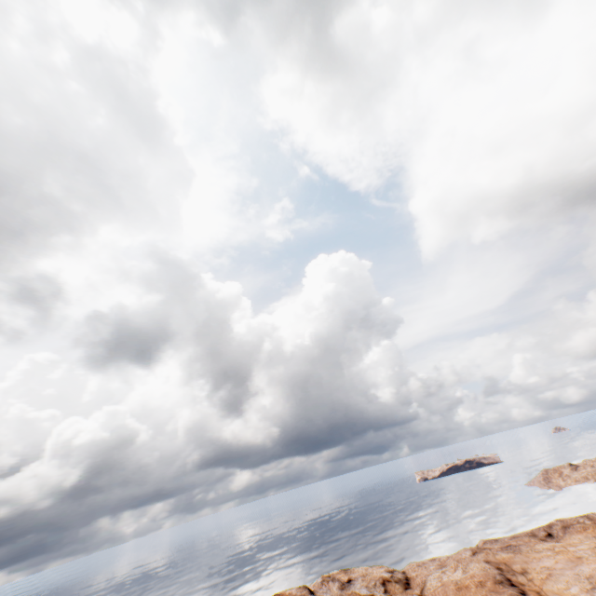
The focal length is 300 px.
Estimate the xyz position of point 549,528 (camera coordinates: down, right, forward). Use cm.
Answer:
(3558, 3888, 4600)

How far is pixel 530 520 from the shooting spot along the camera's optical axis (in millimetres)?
74375

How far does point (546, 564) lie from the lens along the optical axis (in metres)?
32.3

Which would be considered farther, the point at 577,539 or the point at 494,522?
the point at 494,522

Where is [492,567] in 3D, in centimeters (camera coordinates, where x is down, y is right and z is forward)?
(2877, 2072, 3180)

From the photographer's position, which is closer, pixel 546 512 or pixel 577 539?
pixel 577 539

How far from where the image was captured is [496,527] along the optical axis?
75312 mm

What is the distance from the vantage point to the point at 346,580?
33.5m

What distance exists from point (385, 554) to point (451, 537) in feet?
57.4

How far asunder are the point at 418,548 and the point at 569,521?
136 feet

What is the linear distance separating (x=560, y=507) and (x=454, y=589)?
7786 centimetres

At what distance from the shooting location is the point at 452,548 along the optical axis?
229 feet

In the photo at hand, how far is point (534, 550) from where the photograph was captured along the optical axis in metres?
36.4

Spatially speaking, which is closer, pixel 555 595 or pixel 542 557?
pixel 555 595

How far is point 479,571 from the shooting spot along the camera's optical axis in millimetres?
30609

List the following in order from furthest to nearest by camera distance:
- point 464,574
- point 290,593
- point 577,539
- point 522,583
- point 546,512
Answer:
point 546,512
point 577,539
point 464,574
point 522,583
point 290,593

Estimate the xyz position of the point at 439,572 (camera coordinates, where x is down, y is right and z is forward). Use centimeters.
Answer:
(3155, 1623, 3428)

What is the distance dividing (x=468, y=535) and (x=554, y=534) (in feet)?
129

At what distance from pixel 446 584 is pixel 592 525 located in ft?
115

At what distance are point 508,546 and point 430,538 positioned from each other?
5261 cm

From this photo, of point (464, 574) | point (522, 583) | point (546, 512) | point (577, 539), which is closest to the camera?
point (522, 583)

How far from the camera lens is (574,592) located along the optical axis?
26469 millimetres

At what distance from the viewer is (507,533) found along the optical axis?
70375 mm
